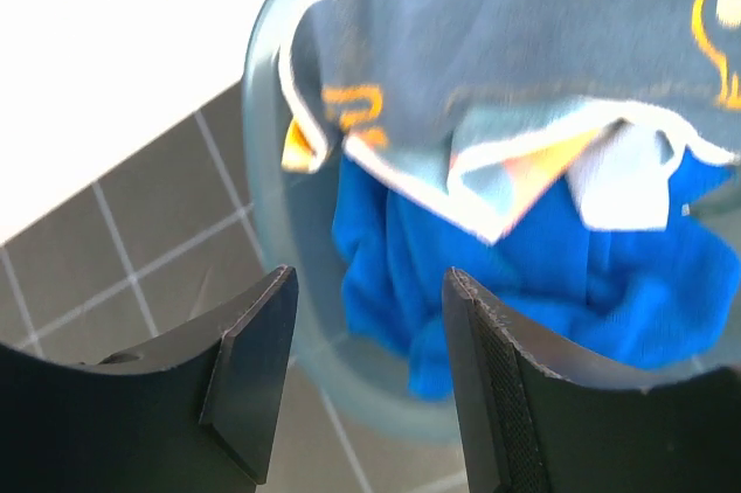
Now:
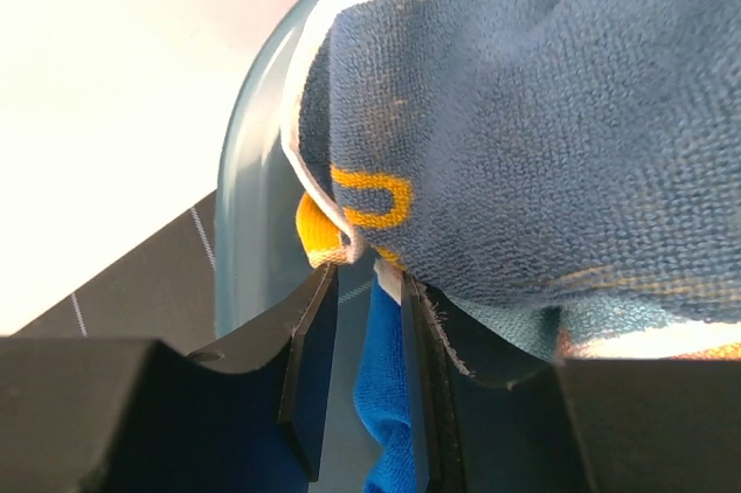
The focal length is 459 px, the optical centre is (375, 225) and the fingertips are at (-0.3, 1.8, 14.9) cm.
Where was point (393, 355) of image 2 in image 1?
[358, 196]
